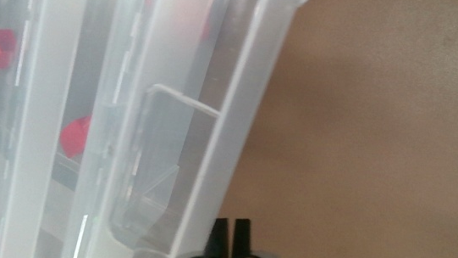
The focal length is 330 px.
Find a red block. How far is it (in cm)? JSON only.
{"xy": [74, 135], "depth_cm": 21.1}
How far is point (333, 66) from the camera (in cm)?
29.1
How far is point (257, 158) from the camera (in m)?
0.328
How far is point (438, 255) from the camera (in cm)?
29.3
